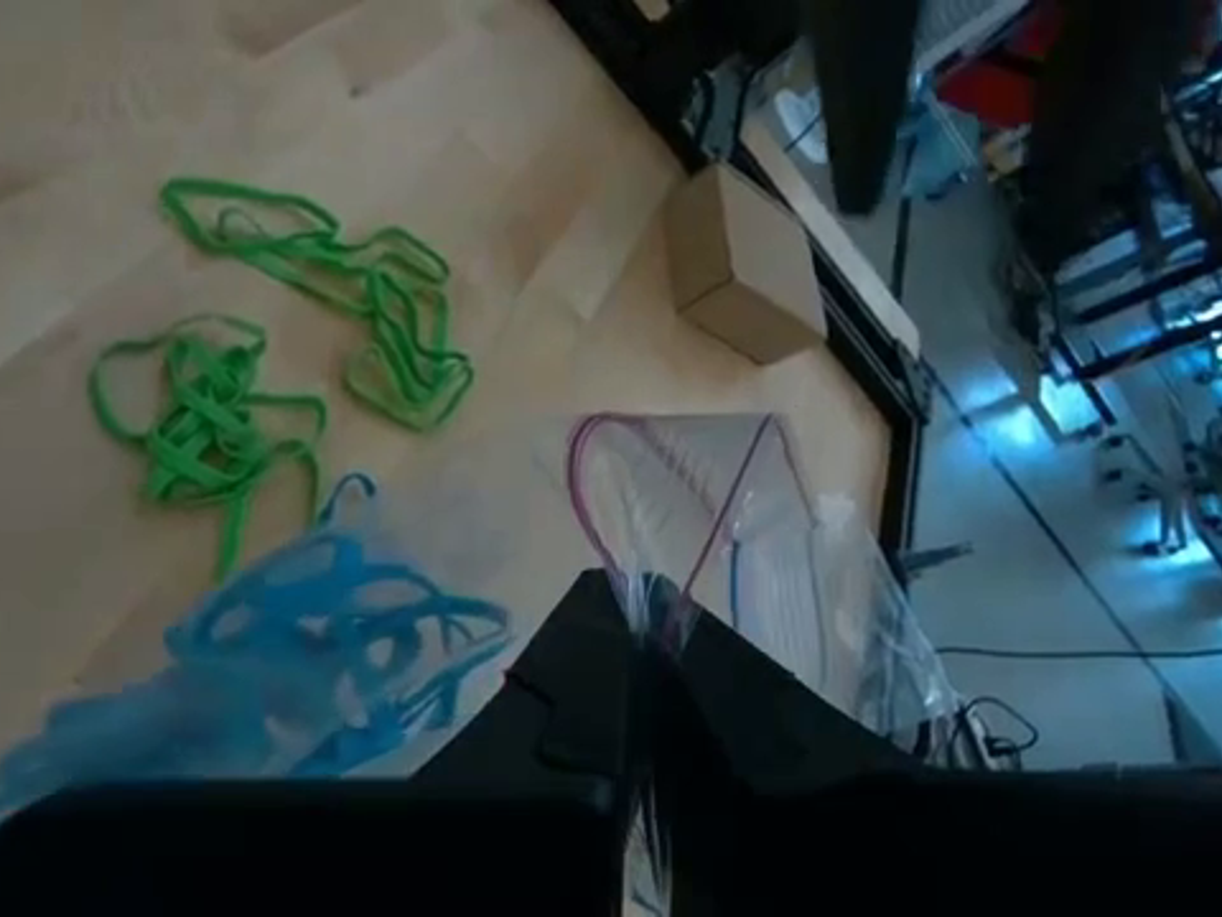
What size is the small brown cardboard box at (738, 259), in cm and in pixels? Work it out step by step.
Actual size ≈ 13.8 cm
Edge pixels: (719, 167), (761, 361)
Size in pixels = √((761 - 719)² + (361 - 167)²) = 198 px
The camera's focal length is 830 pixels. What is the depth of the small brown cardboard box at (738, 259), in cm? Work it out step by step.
Depth = focal length · actual size / size in pixels = 830 · 13.8 / 198 = 57.8 cm
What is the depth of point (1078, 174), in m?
0.139
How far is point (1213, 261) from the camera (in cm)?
347.4
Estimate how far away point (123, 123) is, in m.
0.336
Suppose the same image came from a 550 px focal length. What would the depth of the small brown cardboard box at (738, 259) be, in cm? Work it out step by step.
Depth = focal length · actual size / size in pixels = 550 · 13.8 / 198 = 38.3 cm
